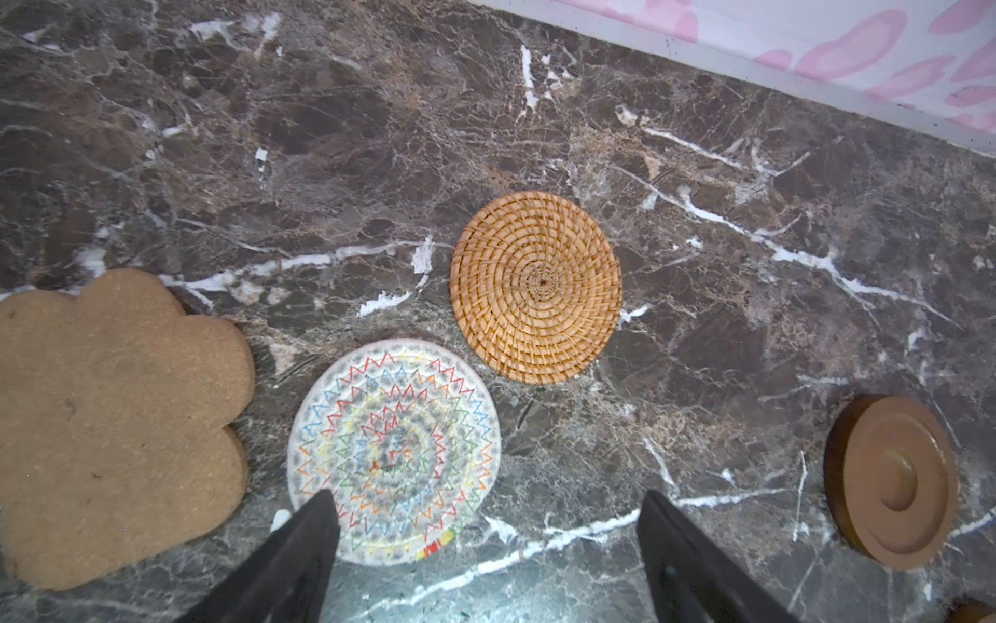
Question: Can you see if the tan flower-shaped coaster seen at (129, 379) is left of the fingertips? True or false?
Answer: True

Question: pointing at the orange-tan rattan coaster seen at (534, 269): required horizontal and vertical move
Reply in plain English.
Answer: Go 3.2 centimeters to the right and 1.6 centimeters up.

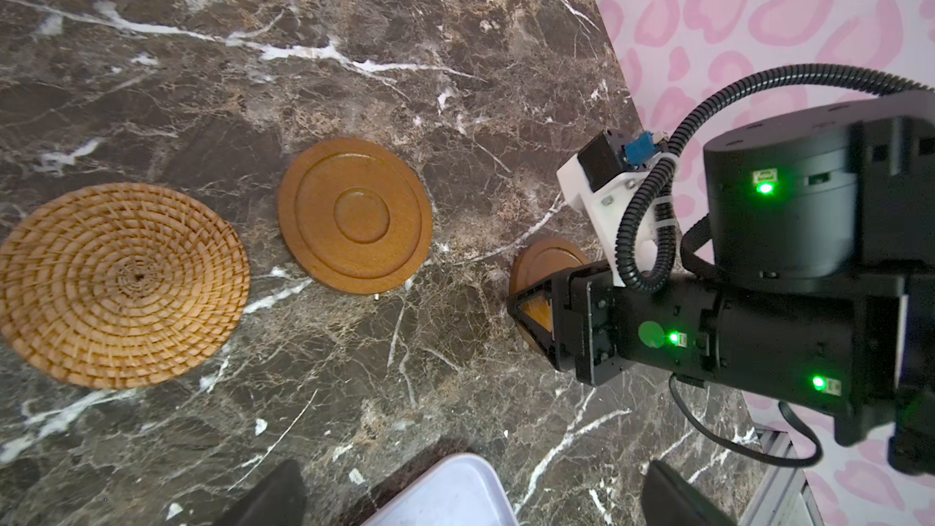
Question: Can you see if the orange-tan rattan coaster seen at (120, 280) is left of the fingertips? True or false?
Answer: True

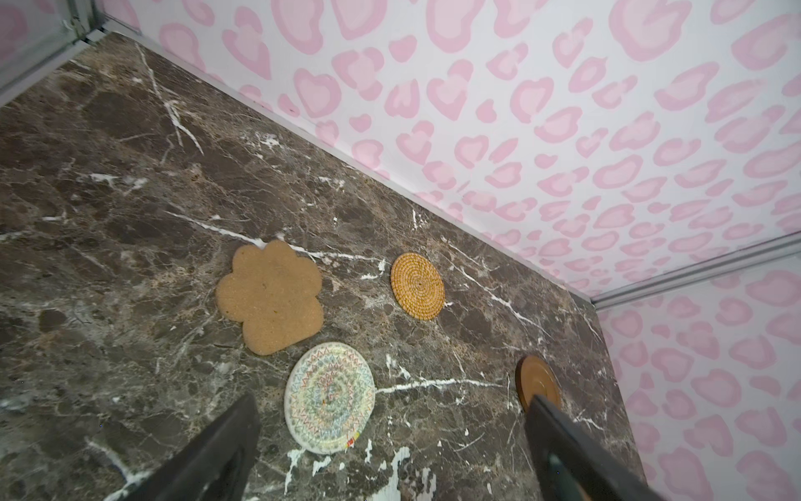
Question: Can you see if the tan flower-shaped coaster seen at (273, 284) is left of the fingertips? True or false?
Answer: True

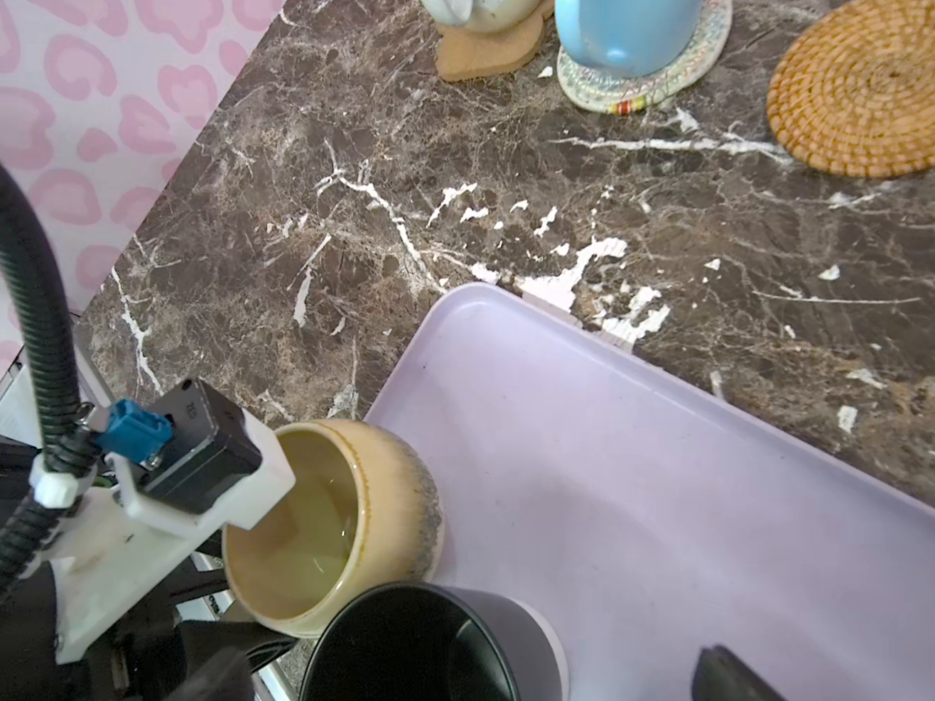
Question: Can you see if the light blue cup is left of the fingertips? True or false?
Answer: False

